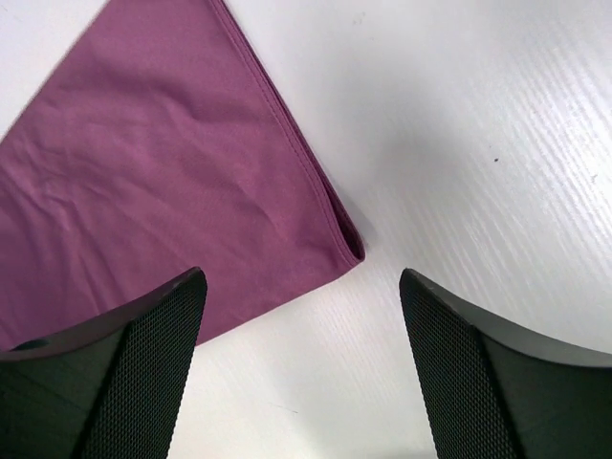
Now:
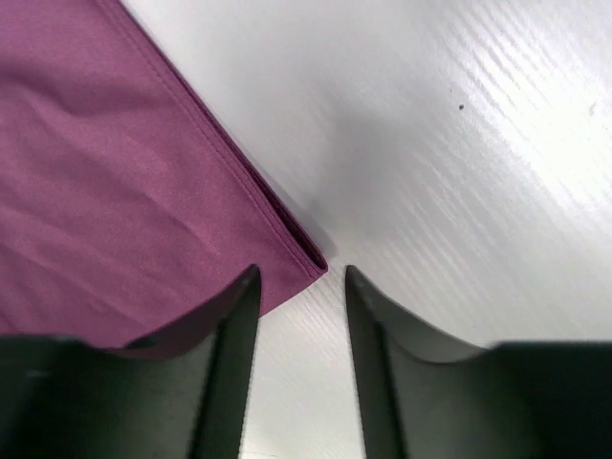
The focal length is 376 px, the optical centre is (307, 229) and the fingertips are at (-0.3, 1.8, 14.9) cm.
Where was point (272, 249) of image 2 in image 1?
[324, 239]
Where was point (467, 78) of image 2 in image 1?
[503, 140]
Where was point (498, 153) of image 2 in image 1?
[519, 198]
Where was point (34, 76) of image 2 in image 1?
[176, 89]
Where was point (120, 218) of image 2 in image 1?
[215, 202]
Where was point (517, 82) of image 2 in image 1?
[541, 150]
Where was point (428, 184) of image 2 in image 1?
[462, 212]
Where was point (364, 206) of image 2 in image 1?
[408, 218]
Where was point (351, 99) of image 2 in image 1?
[409, 134]
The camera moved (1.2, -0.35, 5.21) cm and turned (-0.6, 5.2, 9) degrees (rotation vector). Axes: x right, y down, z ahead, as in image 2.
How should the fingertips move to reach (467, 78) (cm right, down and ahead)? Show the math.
Match in image 1: (503, 140)
Lens distortion: small
With the camera's turn undone = (503, 140) rotated by (0.6, -5.2, -9) degrees = (446, 114)
Parallax in y = 114 − 78 = 36 px
Pixels from centre = 114 − 229 = -115 px
Depth = (focal length × move down − pixels from centre × move ahead) / parallax = (376 × (-0.35) − (-115) × 5.21) / 36 = (-131.6 − (-599.15)) / 36 = 467.55 / 36 = 13.0 cm
Right of the camera = (x − centre x) × depth / focal length = (467 − 307) × 13.0 / 376 = 5.5 cm
Down from the camera = (y − centre y) × depth / focal length = (78 − 229) × 13.0 / 376 = -5.2 cm
From the fingertips = (right, down, depth) − fingertips = (5.5, -5.2, 13.0) − (-0.3, 1.8, 14.9) = (5.8, -7.0, -1.9) cm
If I closed now, would that point be between the fingertips? no
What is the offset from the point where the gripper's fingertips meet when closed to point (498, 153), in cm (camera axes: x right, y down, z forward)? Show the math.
Match in image 1: (519, 198)
Lens distortion: small
With the camera's turn undone = (519, 198) rotated by (0.6, -5.2, -9) degrees = (469, 167)
Parallax in x = 469 − 498 = -29 px
Pixels from centre = 469 − 307 = 162 px
Depth = (focal length × move right − pixels from centre × move ahead) / parallax = (376 × 1.2 − 162 × 5.21) / (-29) = (451.2 − 844.02) / (-29) = -392.82 / (-29) = 13.5 cm
Right of the camera = (x − centre x) × depth / focal length = (498 − 307) × 13.5 / 376 = 6.9 cm
Down from the camera = (y − centre y) × depth / focal length = (153 − 229) × 13.5 / 376 = -2.7 cm
From the fingertips = (right, down, depth) − fingertips = (6.9, -2.7, 13.5) − (-0.3, 1.8, 14.9) = (7.2, -4.5, -1.4) cm
If I closed now, would that point be between the fingertips? no
